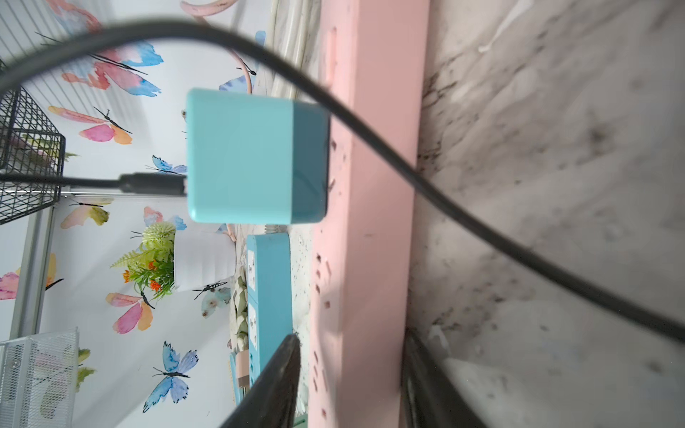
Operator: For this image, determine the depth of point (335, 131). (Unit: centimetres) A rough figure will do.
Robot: 8 centimetres
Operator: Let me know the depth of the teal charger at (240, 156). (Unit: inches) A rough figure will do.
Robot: 3 inches
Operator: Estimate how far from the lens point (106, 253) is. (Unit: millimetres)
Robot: 611 millimetres
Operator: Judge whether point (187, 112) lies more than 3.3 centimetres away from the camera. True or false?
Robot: true
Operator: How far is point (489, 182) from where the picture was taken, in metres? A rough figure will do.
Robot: 0.07 metres
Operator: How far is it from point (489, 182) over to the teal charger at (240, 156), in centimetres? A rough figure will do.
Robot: 7 centimetres
